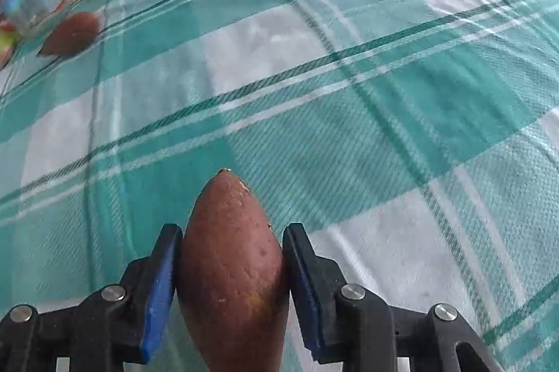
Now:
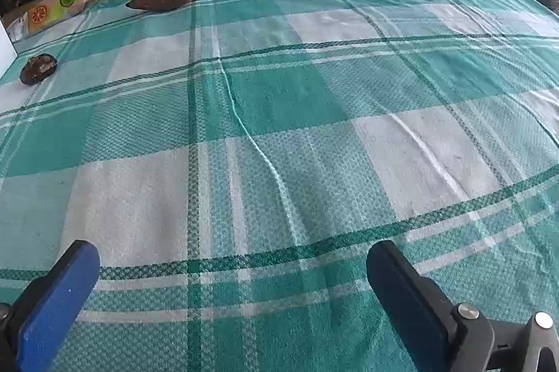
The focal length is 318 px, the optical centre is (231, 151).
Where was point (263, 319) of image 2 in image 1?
out of view
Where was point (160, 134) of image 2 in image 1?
[65, 276]
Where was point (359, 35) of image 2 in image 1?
[296, 59]
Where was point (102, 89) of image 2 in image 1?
[19, 197]
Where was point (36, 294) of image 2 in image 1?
on the gripper
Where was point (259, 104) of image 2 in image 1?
[156, 229]
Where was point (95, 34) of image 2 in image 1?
[16, 98]
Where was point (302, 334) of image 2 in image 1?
out of view
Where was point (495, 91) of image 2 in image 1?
[502, 131]
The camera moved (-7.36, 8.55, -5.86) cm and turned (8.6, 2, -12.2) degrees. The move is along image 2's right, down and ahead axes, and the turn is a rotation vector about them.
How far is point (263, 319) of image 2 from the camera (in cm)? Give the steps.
Match in image 1: out of view, so can't triangulate
Estimated depth ≈ 11.4 cm
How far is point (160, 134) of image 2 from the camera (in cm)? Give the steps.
Match in image 1: (65, 276)
Lens distortion: too large to triangulate
Estimated depth ≈ 20.5 cm
